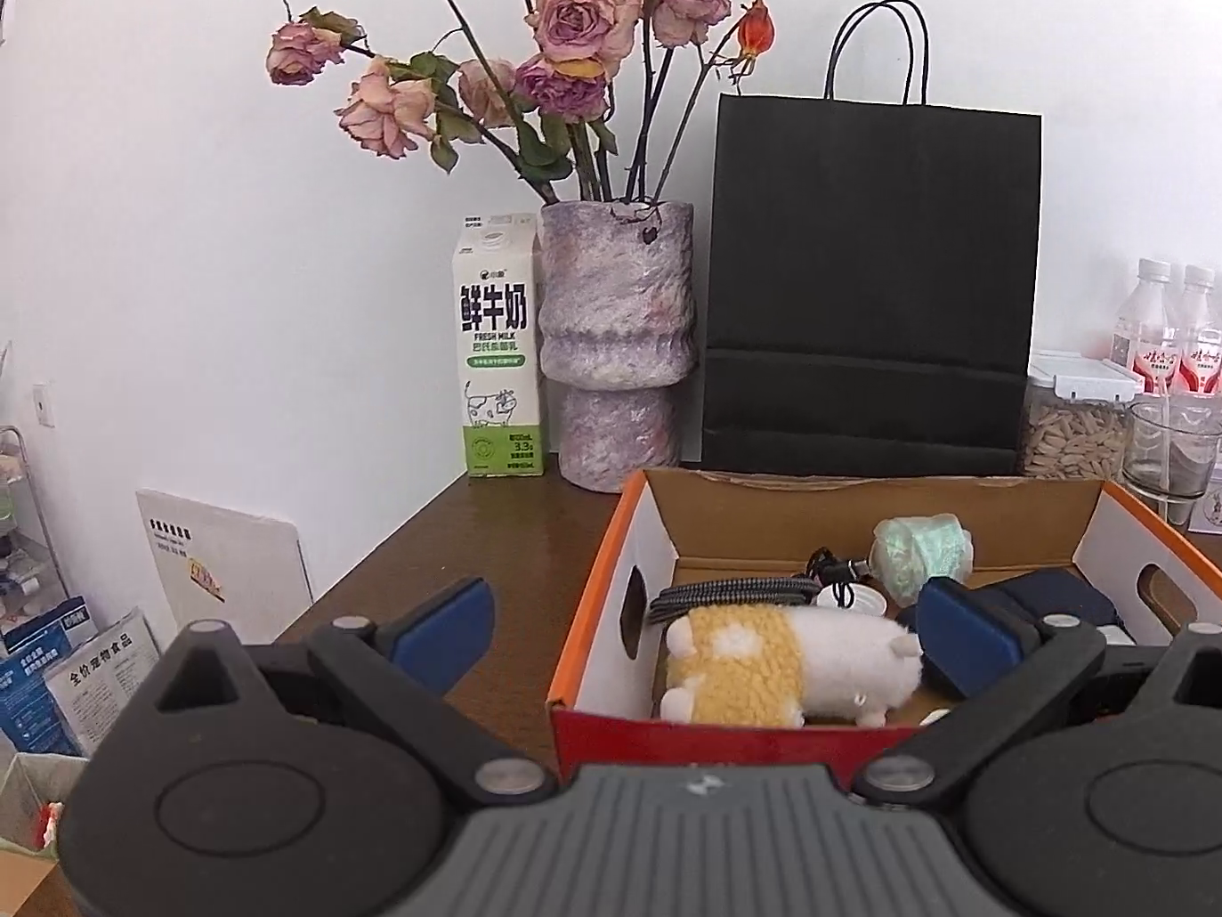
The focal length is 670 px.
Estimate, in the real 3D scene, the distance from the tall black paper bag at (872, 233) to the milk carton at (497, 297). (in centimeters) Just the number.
31.3
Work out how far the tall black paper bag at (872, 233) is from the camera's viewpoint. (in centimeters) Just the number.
47.7
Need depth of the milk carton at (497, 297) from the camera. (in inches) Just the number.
21.4
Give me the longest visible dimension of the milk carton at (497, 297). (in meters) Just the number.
0.233
